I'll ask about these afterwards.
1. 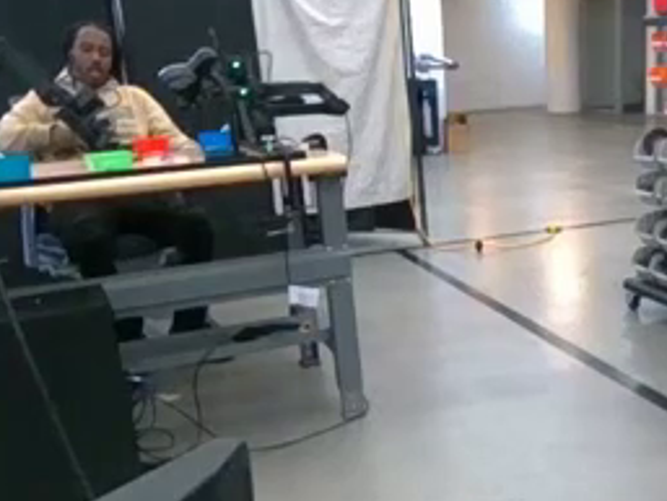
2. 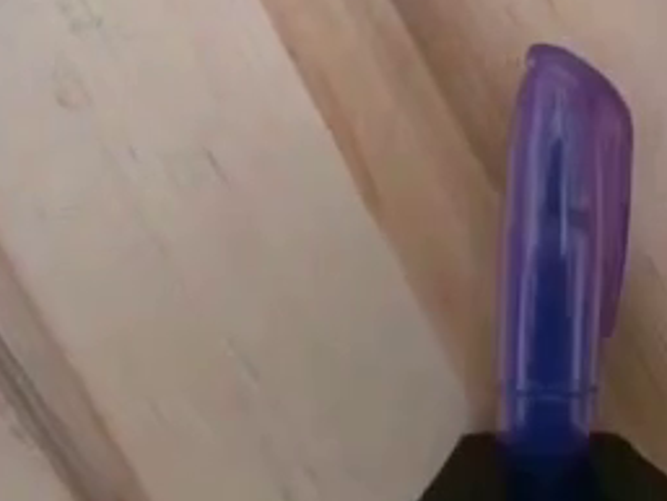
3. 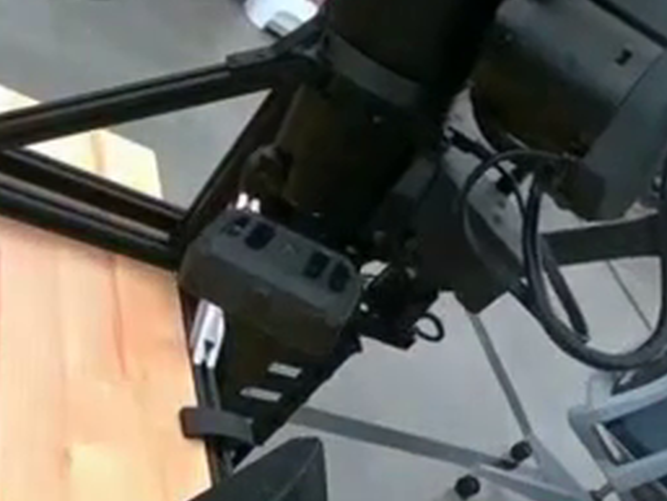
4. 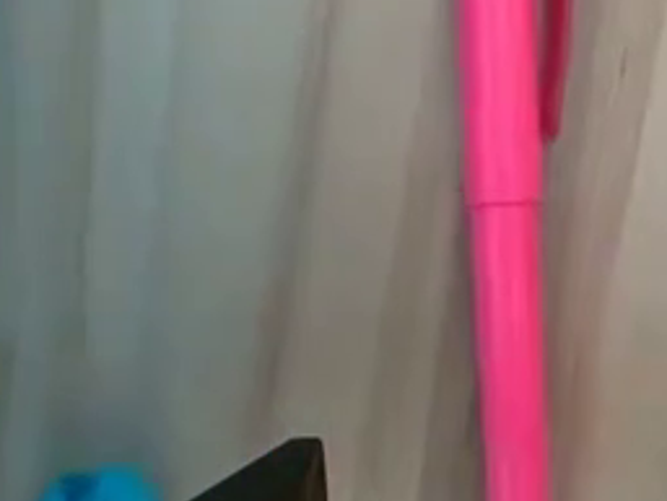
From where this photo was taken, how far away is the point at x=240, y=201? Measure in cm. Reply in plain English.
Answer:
I'd estimate 13 cm.
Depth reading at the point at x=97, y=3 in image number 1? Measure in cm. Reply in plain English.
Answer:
It's roughly 315 cm from the lens.
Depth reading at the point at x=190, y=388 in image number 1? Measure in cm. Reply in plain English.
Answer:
Close to 317 cm.
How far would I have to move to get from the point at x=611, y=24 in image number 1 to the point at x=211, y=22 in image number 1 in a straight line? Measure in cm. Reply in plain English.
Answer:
I get 274 cm.
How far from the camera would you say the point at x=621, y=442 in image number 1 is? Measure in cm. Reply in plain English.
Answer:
Close to 239 cm.
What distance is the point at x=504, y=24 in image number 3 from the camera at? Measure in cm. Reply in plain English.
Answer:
27 cm, roughly.
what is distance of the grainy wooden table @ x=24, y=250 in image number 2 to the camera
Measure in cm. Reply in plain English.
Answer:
11 cm.
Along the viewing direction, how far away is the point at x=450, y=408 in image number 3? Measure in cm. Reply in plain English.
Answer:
Looks like 257 cm.
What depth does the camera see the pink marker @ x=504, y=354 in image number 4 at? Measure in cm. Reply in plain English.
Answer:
Looks like 12 cm.
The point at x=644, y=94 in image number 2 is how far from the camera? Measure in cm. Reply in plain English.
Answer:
I'd estimate 9 cm.
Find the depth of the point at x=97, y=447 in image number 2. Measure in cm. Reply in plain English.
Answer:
I'd say 11 cm.
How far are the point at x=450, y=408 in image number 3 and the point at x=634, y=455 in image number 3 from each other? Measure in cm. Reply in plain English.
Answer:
They're about 83 cm apart.
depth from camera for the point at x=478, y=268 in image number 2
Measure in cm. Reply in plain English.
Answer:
Approximately 10 cm.
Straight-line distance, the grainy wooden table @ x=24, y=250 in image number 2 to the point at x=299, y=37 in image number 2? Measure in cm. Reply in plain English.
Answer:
My estimate is 4 cm.
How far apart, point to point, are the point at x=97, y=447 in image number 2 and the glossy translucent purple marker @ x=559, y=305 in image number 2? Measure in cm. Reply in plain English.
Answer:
Somewhere around 6 cm.
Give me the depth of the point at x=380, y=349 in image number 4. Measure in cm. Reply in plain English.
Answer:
Roughly 13 cm from the viewpoint.
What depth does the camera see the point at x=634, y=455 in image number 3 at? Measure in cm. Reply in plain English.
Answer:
The camera is 180 cm from the point at x=634, y=455 in image number 3.
